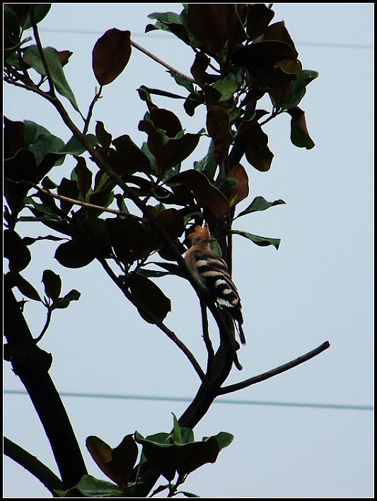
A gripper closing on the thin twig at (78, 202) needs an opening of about 1 cm.
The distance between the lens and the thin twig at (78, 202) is 195 cm.
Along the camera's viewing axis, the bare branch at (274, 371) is 204 cm out.
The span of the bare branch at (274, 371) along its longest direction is 27 cm.
